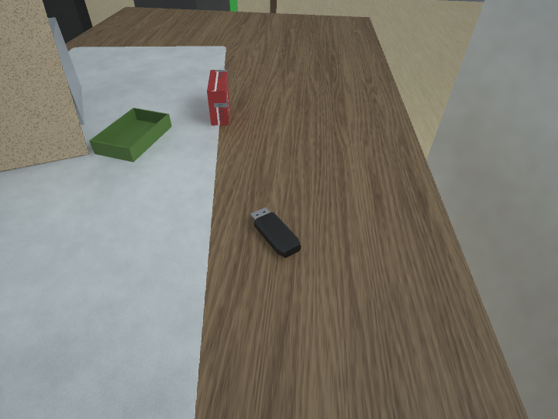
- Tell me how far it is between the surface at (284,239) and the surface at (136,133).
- ~8 inches.
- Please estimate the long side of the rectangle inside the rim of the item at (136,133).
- ~3 inches.
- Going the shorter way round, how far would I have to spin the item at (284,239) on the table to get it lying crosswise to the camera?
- ~57°.
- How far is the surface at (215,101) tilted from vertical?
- ~0°.
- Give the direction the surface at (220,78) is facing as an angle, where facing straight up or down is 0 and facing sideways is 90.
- ~0°.
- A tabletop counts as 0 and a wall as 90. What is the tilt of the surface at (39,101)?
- ~52°.
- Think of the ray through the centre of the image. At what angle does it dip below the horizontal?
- ~43°.
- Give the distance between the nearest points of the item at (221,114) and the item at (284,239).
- ~6 inches.
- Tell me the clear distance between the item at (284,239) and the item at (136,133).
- ~5 inches.
